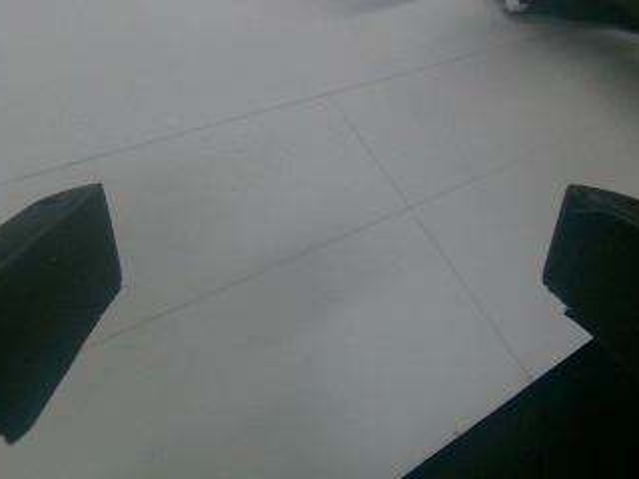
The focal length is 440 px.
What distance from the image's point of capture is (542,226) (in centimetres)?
26.5

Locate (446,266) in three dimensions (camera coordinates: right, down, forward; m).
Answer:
(0.068, 0.015, 0.236)

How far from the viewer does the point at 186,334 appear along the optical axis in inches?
7.37

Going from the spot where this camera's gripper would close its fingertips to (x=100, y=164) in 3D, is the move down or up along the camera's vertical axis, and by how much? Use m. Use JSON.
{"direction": "up", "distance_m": 0.034}

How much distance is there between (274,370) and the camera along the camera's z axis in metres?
0.189

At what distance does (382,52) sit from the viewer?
1.014 ft

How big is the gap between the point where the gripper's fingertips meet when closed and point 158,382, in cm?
11.4

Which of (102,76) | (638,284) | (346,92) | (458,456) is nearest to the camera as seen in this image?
(638,284)

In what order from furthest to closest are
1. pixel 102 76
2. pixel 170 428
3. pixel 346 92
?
pixel 346 92
pixel 102 76
pixel 170 428

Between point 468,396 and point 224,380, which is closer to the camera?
point 224,380

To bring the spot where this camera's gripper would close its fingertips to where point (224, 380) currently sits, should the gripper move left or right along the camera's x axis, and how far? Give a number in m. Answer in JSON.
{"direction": "left", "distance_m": 0.041}

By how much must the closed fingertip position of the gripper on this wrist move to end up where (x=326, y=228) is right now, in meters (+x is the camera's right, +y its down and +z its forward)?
(0.003, -0.001, 0.122)

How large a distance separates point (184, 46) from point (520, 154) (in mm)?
228

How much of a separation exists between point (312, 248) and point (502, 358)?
0.109 meters

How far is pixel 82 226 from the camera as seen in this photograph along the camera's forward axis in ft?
0.239

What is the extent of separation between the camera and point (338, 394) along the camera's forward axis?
19.1 centimetres

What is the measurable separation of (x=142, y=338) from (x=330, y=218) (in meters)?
0.110

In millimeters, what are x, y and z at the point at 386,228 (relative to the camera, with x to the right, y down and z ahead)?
(36, -6, 239)

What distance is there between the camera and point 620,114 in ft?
1.099

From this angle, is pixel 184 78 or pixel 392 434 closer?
pixel 392 434

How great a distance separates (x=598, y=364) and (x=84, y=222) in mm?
248

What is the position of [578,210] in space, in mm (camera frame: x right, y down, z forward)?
(48, -5, 82)

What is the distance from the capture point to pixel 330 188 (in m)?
0.243

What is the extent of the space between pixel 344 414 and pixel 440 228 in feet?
0.382

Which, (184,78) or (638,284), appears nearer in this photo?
(638,284)

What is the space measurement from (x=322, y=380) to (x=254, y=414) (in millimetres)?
33

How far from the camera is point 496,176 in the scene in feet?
0.905
